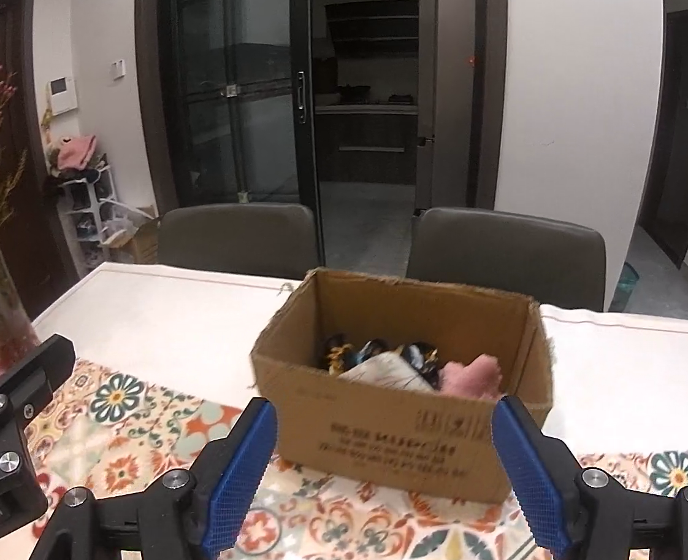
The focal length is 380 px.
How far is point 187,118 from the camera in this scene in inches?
62.56

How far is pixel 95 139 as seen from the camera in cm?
162.0

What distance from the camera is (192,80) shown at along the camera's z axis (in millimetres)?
1481

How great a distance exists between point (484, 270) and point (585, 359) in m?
0.247

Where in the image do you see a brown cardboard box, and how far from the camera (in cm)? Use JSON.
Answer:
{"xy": [397, 432], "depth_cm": 27.3}

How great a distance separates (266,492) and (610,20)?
154.5 cm

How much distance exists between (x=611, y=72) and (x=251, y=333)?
1.361m

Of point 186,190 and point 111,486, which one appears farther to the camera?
point 186,190

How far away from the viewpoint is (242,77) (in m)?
1.420

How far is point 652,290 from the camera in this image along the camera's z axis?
5.970 ft

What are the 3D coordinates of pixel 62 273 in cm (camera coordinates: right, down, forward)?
(-161.2, -6.4, 171.8)

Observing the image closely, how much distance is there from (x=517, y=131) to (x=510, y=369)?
1067 mm

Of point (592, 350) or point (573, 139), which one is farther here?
point (573, 139)

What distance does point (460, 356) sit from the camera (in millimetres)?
392

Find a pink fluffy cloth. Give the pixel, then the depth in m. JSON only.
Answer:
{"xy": [474, 377], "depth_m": 0.332}

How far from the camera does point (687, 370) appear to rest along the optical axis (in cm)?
39.1

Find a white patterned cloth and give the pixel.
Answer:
(385, 374)

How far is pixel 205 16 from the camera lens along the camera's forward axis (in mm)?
1305

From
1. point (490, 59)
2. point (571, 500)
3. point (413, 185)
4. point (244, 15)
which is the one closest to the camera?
point (571, 500)

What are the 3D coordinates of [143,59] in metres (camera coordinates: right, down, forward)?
(-0.957, -1.025, 1.364)
